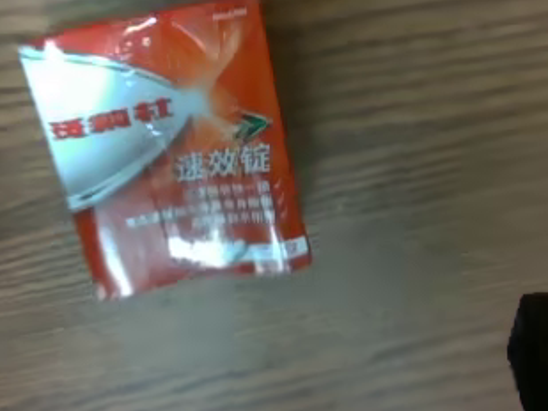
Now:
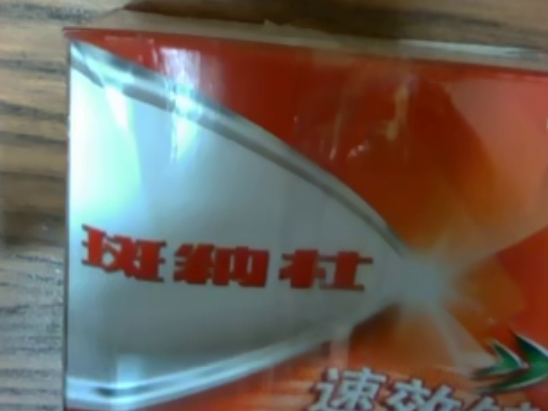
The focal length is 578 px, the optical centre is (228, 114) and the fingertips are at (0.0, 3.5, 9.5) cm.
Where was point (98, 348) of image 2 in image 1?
[73, 177]
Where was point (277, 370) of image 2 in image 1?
[154, 164]
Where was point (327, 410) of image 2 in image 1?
[185, 178]
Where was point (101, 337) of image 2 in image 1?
[72, 171]
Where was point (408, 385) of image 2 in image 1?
[213, 153]
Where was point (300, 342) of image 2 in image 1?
[158, 147]
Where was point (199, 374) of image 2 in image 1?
[121, 175]
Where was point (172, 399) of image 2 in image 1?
[115, 191]
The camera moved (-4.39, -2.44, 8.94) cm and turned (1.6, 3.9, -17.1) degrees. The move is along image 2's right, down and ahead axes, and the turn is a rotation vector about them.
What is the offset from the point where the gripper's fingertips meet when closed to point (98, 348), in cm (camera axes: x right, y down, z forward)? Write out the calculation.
In image 1: (73, 177)
Lens distortion: small
Corrected for the turn = (73, 177) rotated by (-1.6, -3.9, 17.1) degrees = (16, 139)
Shift in y = 139 - 348 = -209 px
Pixels from centre = 139 - 114 = 25 px
Depth = (focal length * move down - pixels from centre * move ahead) / shift = (578 * (-2.44) - 25 * 8.94) / (-209) = (-1410.32 - 223.5) / (-209) = -1633.82 / (-209) = 7.8 cm
Right of the camera = (x - centre x) * depth / focal length = (98 - 228) * 7.8 / 578 = -1.8 cm
Down from the camera = (y - centre y) * depth / focal length = (348 - 114) * 7.8 / 578 = 3.2 cm
From the fingertips = (right, down, depth) - fingertips = (-1.8, 3.2, 7.8) - (0.0, 3.5, 9.5) = (-1.8, -0.3, -1.7) cm
Is that point where the fingertips would close? yes
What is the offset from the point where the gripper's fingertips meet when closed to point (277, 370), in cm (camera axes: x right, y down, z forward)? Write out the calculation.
In image 1: (154, 164)
Lens distortion: small
Corrected for the turn = (154, 164) rotated by (-1.6, -3.9, 17.1) degrees = (100, 151)
Shift in y = 151 - 370 = -219 px
Pixels from centre = 151 - 114 = 37 px
Depth = (focal length * move down - pixels from centre * move ahead) / shift = (578 * (-2.44) - 37 * 8.94) / (-219) = (-1410.32 - 330.78) / (-219) = -1741.1 / (-219) = 8.0 cm
Right of the camera = (x - centre x) * depth / focal length = (277 - 228) * 8.0 / 578 = 0.7 cm
Down from the camera = (y - centre y) * depth / focal length = (370 - 114) * 8.0 / 578 = 3.5 cm
From the fingertips = (right, down, depth) - fingertips = (0.7, 3.5, 8.0) - (0.0, 3.5, 9.5) = (0.7, 0.0, -1.5) cm
Is that point where the fingertips would close? yes
